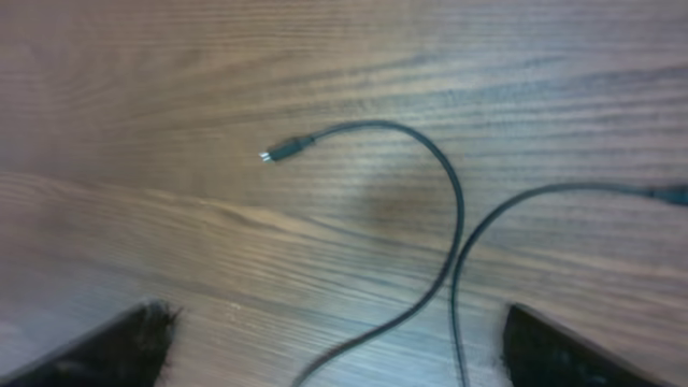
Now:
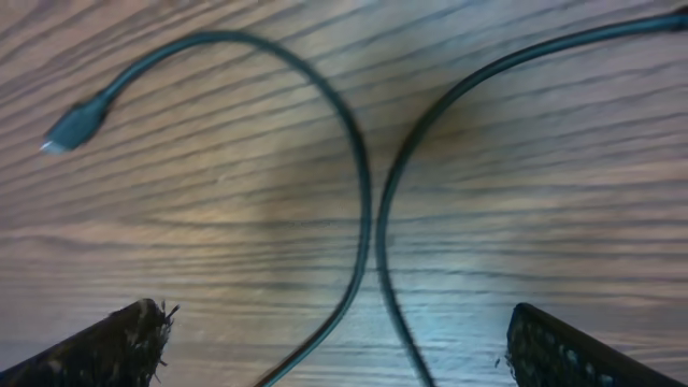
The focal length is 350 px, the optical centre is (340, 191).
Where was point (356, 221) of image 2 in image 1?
[445, 253]
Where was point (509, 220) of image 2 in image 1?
[539, 276]
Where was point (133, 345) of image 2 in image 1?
on the gripper
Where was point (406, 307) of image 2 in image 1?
[461, 316]
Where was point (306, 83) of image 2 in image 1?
[439, 166]
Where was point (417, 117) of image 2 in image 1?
[499, 202]
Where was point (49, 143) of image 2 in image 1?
[265, 154]
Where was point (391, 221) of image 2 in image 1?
[468, 259]
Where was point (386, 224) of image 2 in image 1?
[464, 259]
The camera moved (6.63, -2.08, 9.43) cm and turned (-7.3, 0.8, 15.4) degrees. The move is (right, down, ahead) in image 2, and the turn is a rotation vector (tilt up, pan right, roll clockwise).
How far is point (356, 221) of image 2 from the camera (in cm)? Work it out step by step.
Same point in image 1: (445, 253)
Lens distortion: small
Without the rotation = (445, 253) rotated by (7.3, -0.8, -15.4) degrees = (445, 179)
Disparity in x = 445 - 356 = 89 px
Pixels from centre = 445 - 340 = 105 px
Depth = (focal length · move right - pixels from centre · move ahead) / disparity = (350 · 6.63 - 105 · 9.43) / 89 = (2320.5 - 990.15) / 89 = 1330.35 / 89 = 14.9 cm
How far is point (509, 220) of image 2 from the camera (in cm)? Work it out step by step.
Same point in image 1: (539, 276)
Lens distortion: small
Without the rotation = (539, 276) rotated by (7.3, -0.8, -15.4) degrees = (539, 176)
Disparity in y = 176 - 220 = -44 px
Pixels from centre = 176 - 191 = -15 px
Depth = (focal length · move down - pixels from centre · move ahead) / disparity = (350 · (-2.08) - (-15) · 9.43) / (-44) = (-728 - (-141.45)) / (-44) = -586.55 / (-44) = 13.3 cm
